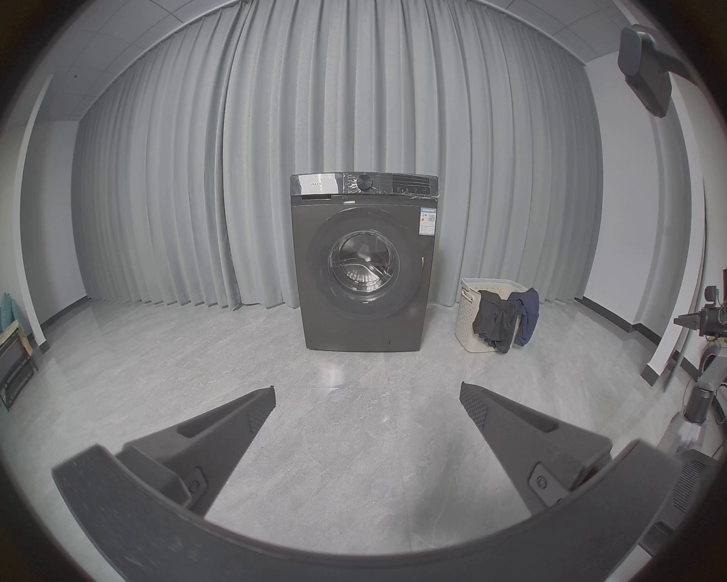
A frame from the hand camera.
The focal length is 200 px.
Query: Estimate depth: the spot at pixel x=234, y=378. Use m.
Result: 0.774 metres
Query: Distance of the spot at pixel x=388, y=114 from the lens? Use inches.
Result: 39.7 inches
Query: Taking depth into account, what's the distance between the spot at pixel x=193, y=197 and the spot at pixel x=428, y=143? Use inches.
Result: 67.5 inches
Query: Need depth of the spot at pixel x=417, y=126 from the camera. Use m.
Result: 1.055 metres
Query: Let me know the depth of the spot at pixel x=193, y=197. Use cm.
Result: 110.6 centimetres
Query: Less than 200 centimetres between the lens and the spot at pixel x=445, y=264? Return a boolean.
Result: true
